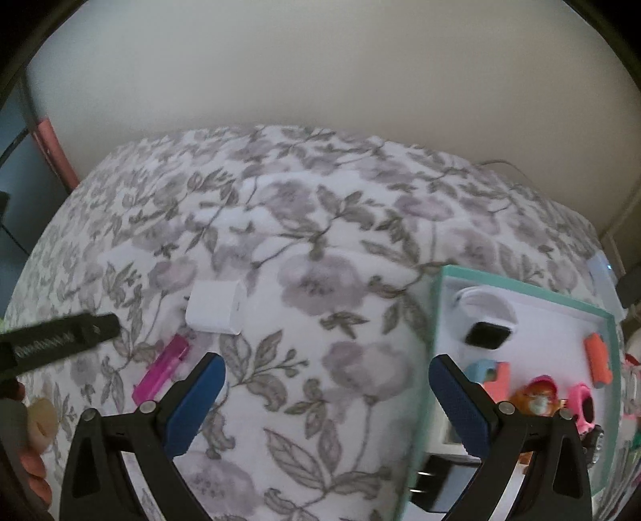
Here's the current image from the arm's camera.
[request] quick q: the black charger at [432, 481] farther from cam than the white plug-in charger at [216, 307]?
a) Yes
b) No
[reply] b)
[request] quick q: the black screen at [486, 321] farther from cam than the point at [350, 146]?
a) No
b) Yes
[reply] a)
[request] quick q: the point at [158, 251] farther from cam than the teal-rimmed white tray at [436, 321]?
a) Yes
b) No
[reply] a)
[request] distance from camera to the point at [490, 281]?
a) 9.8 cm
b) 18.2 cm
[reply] b)
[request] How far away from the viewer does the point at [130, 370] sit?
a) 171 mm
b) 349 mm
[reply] a)
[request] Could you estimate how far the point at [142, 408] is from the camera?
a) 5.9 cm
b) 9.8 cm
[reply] a)
